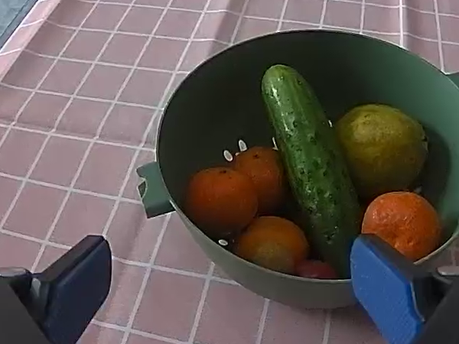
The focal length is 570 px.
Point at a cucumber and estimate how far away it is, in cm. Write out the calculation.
Pixel: (310, 153)
Edge pixels: (288, 179), (344, 160)
Apparent size = sqrt((344 - 288)**2 + (179 - 160)**2) = 59 px
Physical size ~ 3.6 cm
Depth = focal length * physical size / apparent size = 570 * 3.6 / 59 = 34.8 cm
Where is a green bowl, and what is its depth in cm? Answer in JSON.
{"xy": [213, 115], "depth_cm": 39.0}
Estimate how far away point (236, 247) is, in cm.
33.2
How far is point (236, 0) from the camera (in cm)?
57.3
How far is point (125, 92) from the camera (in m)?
0.480
